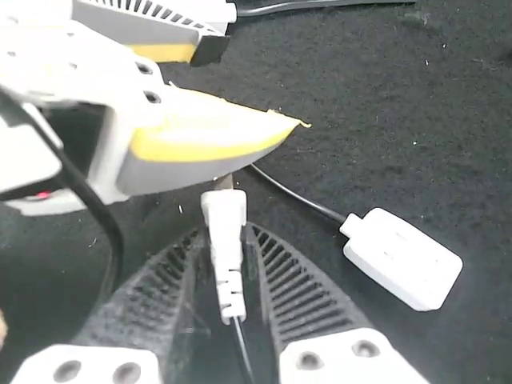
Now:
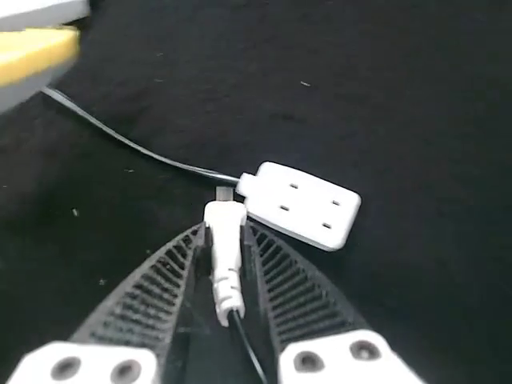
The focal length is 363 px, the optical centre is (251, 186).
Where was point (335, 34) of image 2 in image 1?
[453, 110]
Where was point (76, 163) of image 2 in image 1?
hidden
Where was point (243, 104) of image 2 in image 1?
[356, 149]
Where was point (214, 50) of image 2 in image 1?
[339, 95]
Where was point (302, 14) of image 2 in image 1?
[424, 85]
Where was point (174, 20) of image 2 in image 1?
[308, 62]
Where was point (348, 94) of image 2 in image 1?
[456, 166]
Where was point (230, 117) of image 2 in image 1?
[342, 157]
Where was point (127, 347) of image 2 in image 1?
on the gripper
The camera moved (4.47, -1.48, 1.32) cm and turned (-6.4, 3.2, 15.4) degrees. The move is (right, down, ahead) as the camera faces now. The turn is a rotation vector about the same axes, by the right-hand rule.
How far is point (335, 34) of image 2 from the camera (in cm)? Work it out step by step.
Same point in image 1: (453, 110)
Lens distortion: small
Corrected for the turn = (453, 110) rotated by (6.4, -3.2, -15.4) degrees = (402, 20)
Parallax in x = 402 - 335 = 67 px
Pixels from centre = 402 - 251 = 151 px
Depth = (focal length × move right - pixels from centre × move ahead) / parallax = (363 × 4.47 - 151 × 1.32) / 67 = (1622.61 - 199.32) / 67 = 1423.29 / 67 = 21.2 cm
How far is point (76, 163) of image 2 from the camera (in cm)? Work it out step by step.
Same point in image 1: hidden, so can't triangulate
Depth ≈ 19.6 cm
